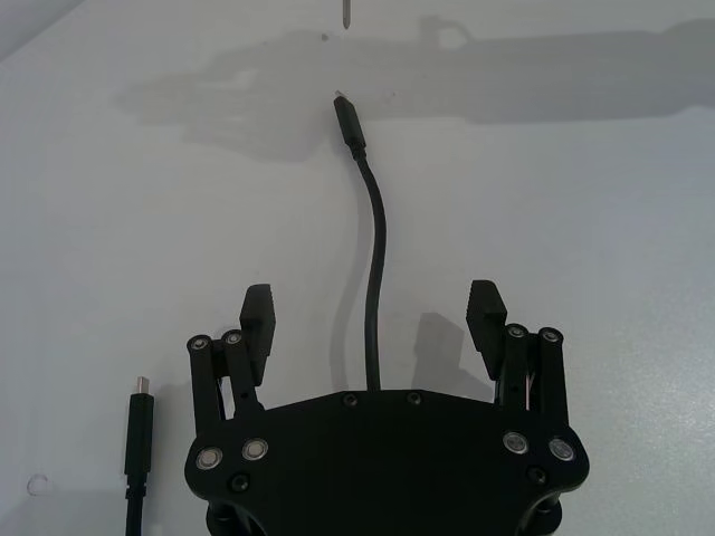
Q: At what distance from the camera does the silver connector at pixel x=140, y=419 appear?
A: 18 centimetres.
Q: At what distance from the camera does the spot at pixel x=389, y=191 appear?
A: 23 centimetres.
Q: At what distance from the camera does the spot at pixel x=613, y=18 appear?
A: 27 centimetres.
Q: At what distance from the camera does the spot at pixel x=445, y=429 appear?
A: 10 centimetres.
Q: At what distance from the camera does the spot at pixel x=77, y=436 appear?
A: 20 centimetres.
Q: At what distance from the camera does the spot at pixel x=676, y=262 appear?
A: 19 centimetres.
